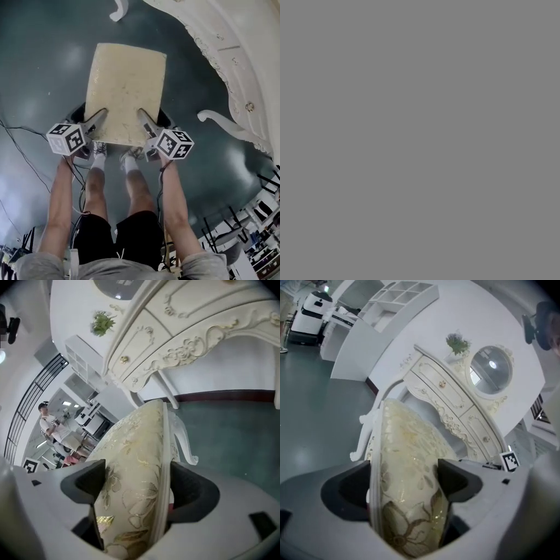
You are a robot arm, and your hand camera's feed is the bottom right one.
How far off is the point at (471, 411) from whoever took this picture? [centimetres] 44.0 cm.
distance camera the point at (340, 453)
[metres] 0.374 m.
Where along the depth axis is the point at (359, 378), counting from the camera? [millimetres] 979 mm.
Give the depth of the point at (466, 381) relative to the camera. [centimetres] 72.3 cm.
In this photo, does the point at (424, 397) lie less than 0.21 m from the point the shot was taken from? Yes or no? No.
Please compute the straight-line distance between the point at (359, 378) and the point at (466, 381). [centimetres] 142.6 cm.
